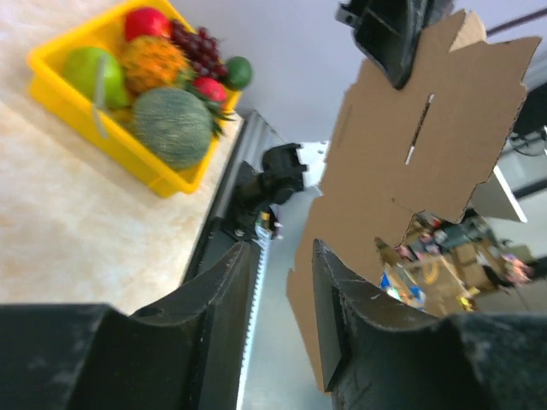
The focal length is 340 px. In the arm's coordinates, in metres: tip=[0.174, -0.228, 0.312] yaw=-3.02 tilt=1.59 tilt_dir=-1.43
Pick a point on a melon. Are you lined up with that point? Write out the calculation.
Melon: at (172, 119)
Spot straight below the gripper: (44, 374)
Gap right in the picture ≈ -0.007 m, ignoring height (the point only appears right of the landing spot because of the viewpoint)
Gap up in the picture ≈ 0.286 m
Picture right, in the arm's axes = (cos(yaw), sin(yaw)) = (cos(-3.02), sin(-3.02)) = (-0.993, -0.121)
Picture up, in the arm's axes = (-sin(yaw), cos(yaw)) = (0.121, -0.993)
Move = gap right * picture right + gap up * picture up = -0.007 * (-0.993, -0.121) + 0.286 * (0.121, -0.993) = (0.042, -0.283) m
Target = tip + move = (0.174, -0.228) + (0.042, -0.283) = (0.216, -0.511) m
Length of the move = sqrt(0.042^2 + (-0.283)^2) = 0.286 m
Lined up (within 0.02 m)? 0.286 >= 0.02, so no
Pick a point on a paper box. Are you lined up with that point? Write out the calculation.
Paper box: at (455, 111)
Spot straight below the gripper: (44, 374)
Gap right in the picture ≈ 0.030 m
Gap up in the picture ≈ 0.052 m
Picture right, in the arm's axes = (cos(yaw), sin(yaw)) = (cos(-3.02), sin(-3.02)) = (-0.993, -0.121)
Picture up, in the arm's axes = (-sin(yaw), cos(yaw)) = (0.121, -0.993)
Move = gap right * picture right + gap up * picture up = 0.030 * (-0.993, -0.121) + 0.052 * (0.121, -0.993) = (-0.023, -0.055) m
Target = tip + move = (0.174, -0.228) + (-0.023, -0.055) = (0.151, -0.283) m
Length of the move = sqrt((-0.023)^2 + (-0.055)^2) = 0.060 m
Lined up (within 0.02 m)? 0.060 >= 0.02, so no
